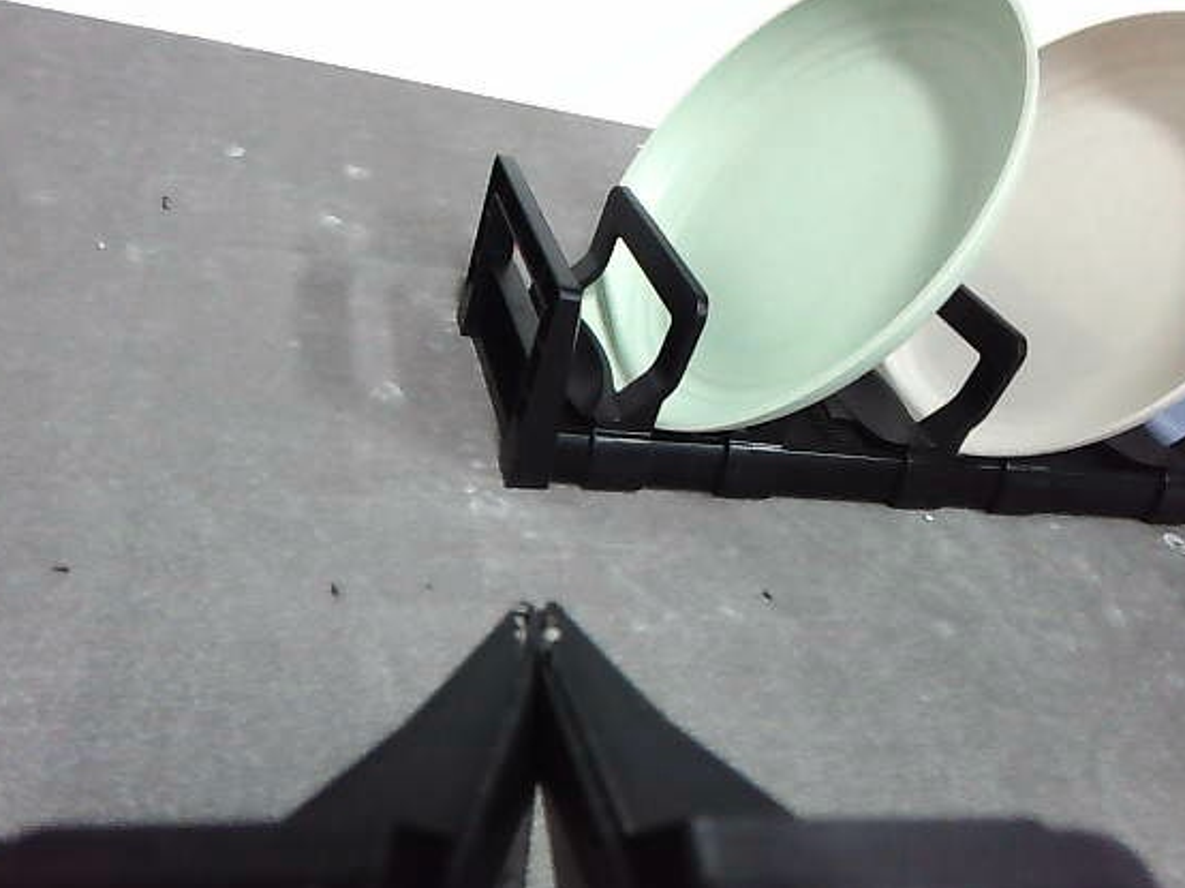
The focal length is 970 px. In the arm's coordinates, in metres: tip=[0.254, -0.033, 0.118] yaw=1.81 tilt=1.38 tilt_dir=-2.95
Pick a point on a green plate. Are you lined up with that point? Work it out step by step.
Green plate: at (822, 185)
Spot straight below the gripper: below the picture
Gap right in the picture ≈ 0.116 m
Gap up in the picture ≈ 0.283 m
Picture right, in the arm's axes = (cos(yaw), sin(yaw)) = (cos(1.81), sin(1.81)) = (-0.237, 0.972)
Picture up, in the arm's axes = (-sin(yaw), cos(yaw)) = (-0.972, -0.237)
Move = gap right × picture right + gap up × picture up = 0.116 × (-0.237, 0.972) + 0.283 × (-0.972, -0.237) = (-0.303, 0.046) m
Goal = tip + move = (0.254, -0.033) + (-0.303, 0.046) = (-0.049, 0.013) m
Length of the move = √((-0.303)² + 0.046²) = 0.306 m
Lined up (within 0.02 m)? 0.306 ≥ 0.02, so no
